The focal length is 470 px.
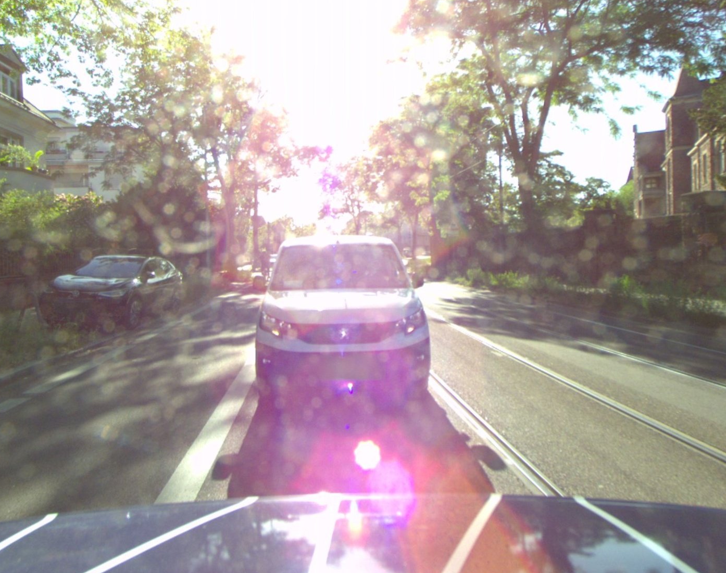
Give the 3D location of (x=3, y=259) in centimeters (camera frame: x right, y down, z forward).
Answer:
(-1004, -77, 1260)

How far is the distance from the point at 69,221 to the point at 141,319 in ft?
44.4

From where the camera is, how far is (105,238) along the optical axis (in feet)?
71.7

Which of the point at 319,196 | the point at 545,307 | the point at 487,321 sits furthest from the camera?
the point at 319,196

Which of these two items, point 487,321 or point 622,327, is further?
point 487,321

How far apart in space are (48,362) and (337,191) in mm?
71797

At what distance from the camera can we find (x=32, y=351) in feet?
24.3

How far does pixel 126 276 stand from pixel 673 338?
11341 millimetres

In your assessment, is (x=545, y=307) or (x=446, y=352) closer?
(x=446, y=352)

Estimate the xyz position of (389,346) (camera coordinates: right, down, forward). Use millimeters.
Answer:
(230, 554, 4500)

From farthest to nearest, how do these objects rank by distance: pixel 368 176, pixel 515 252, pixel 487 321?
pixel 368 176, pixel 515 252, pixel 487 321

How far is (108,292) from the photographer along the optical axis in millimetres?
9518

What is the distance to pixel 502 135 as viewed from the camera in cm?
1544

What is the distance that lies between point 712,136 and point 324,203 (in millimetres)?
62419

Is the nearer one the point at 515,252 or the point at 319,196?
the point at 515,252

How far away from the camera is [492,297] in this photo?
16.8 meters

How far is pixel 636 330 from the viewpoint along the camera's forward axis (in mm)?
10027

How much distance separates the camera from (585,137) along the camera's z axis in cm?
1878

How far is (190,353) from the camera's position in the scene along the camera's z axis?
27.0 ft

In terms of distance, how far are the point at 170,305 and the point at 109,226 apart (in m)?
12.0

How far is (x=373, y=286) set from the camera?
20.9 ft

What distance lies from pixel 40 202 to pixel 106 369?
14.5m

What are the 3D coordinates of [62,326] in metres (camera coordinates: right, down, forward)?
(-6.06, 0.79, 9.23)
